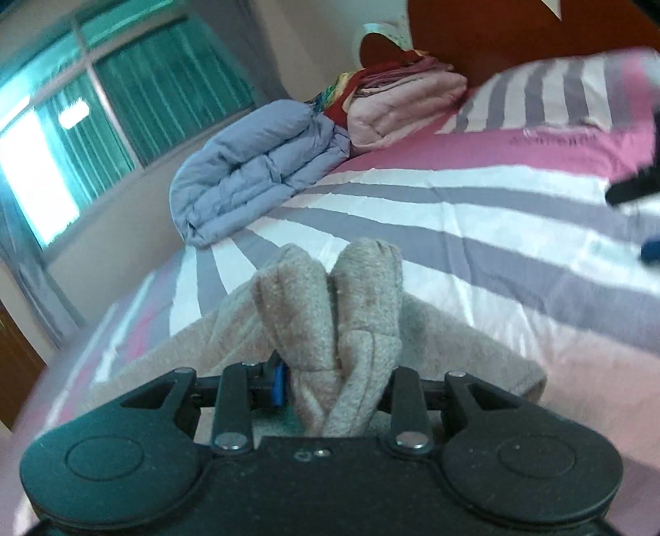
1. depth check: the beige fleece pants at pixel (x=330, y=305) vs the folded blue-grey duvet at pixel (x=256, y=173), which is farther
The folded blue-grey duvet.
2. Checking: how far is the point at (x=101, y=151) from my camera right now?
122.7 cm.
3. How far back from the lens is the striped pillow at pixel (x=556, y=90)?
37.8 cm.
4. Is the striped bed sheet at pixel (x=474, y=230) set back farther from the camera than the point at (x=491, y=110)?
No.
5. For this image, is the point at (x=368, y=333) less than 7 cm away from the camera?
No.
6. Depth of the point at (x=207, y=492) from the viewer?
4.2 cm.
7. Which of the two, the point at (x=189, y=215) or the point at (x=241, y=34), is further from the camera?
The point at (x=241, y=34).
